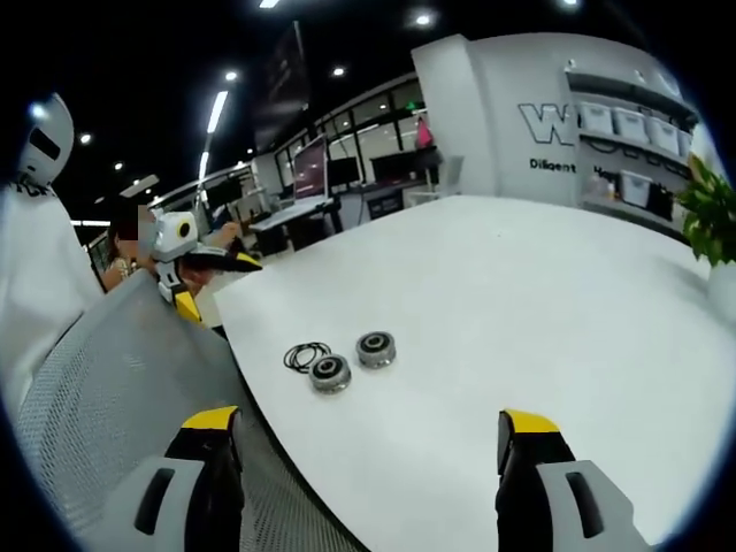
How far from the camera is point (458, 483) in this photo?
123 mm

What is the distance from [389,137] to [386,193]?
73.13 inches

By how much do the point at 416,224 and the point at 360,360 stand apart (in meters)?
0.55

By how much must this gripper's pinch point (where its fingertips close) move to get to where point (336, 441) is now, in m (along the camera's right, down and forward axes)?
(-0.033, 0.061, 0.050)

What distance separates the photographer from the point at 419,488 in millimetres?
128

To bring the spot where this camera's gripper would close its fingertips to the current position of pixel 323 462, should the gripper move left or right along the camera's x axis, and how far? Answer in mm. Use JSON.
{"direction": "left", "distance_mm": 42}

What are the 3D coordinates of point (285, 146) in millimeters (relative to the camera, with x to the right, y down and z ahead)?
(-1884, -3240, 4437)

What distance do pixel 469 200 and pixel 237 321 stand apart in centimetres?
100.4

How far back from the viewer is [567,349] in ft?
0.64

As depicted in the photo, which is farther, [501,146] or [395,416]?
[501,146]

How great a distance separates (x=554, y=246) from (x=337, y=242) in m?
0.57

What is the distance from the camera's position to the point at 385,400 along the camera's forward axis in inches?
8.07

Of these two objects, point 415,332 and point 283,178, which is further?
point 283,178

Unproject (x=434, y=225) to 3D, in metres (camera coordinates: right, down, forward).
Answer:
(0.182, -0.195, 0.670)

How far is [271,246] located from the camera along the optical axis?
331.1 centimetres

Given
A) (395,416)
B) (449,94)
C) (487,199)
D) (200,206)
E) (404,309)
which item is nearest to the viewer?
(395,416)

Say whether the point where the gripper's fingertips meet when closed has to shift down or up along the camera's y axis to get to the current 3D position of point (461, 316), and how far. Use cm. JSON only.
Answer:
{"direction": "up", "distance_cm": 3.2}

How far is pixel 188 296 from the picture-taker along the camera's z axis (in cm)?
23.9

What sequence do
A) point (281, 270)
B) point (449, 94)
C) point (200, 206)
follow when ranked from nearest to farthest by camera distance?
point (281, 270), point (449, 94), point (200, 206)

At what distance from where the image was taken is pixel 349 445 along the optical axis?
17.0 cm

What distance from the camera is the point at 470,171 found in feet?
6.44

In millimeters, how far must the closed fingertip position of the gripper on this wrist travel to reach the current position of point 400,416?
78

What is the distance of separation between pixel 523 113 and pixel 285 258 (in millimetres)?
2466

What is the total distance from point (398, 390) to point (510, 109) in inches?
101.52

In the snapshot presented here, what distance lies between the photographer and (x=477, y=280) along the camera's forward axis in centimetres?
35.9

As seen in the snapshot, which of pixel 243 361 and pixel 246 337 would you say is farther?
pixel 246 337

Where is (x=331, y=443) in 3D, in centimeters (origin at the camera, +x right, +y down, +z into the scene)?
(-3.3, 12.5, 17.4)
